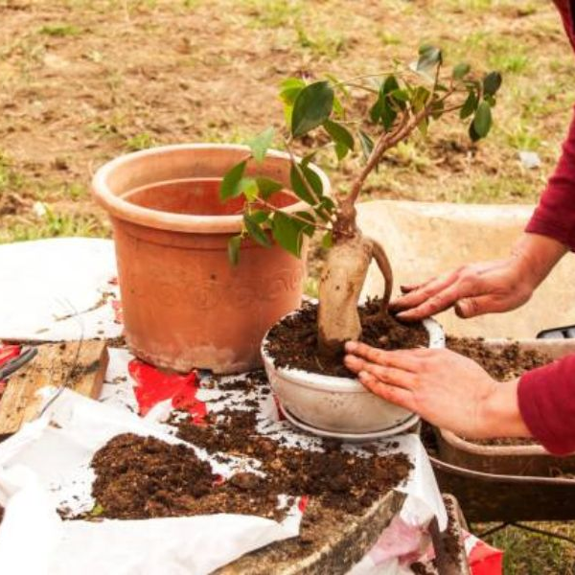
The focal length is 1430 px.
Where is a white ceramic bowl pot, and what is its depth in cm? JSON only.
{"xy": [339, 398], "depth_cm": 162.0}
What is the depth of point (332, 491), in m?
1.596
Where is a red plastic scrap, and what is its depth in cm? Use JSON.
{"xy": [166, 390], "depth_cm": 177.6}
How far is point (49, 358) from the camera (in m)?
1.777
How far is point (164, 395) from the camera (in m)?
1.768
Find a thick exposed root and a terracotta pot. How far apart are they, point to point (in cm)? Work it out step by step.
Thick exposed root: at (347, 289), depth ≈ 164.6 cm
Terracotta pot: at (195, 257), depth ≈ 172.5 cm
Offset across the image ≈ 18.6 cm
Depth offset = 172.5 − 164.6 = 7.9 cm
Total distance = √(offset across the image² + depth offset²) = √(18.6² + 7.9²) = 20.2 cm
